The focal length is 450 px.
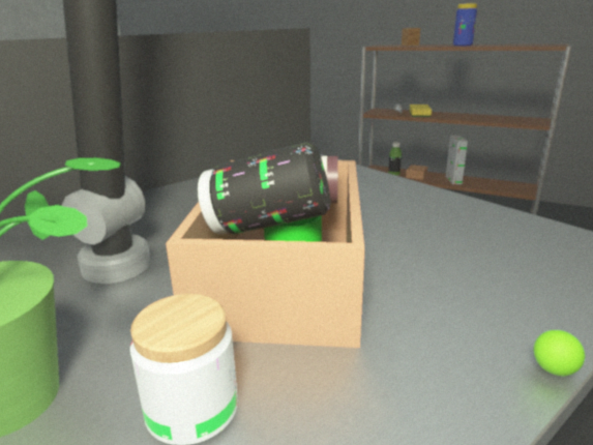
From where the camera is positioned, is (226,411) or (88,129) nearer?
(226,411)

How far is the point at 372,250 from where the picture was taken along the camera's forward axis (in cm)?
68.7

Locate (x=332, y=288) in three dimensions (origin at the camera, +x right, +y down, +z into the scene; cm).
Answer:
(3.7, 6.7, 45.9)

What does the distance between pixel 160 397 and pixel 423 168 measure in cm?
171.1

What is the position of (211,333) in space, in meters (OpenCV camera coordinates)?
(-0.067, 0.087, 0.351)

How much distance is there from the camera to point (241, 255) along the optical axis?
17.81 inches

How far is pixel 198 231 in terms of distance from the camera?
0.523m

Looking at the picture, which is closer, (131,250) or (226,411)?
(226,411)

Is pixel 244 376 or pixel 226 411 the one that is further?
pixel 244 376

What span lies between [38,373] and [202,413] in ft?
0.505

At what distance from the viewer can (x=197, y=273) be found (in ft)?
1.530

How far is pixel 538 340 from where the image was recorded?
17.54 inches

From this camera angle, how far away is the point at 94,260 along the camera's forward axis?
0.602 metres

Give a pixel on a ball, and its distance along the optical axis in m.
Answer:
(559,352), 0.426 m

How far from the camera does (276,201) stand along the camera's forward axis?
1.652 feet

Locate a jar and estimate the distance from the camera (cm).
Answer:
[184, 368], 34.2 cm

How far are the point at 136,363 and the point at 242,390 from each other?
12.1cm

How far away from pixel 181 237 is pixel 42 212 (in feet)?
0.554

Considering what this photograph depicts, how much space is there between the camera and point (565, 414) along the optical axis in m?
0.422
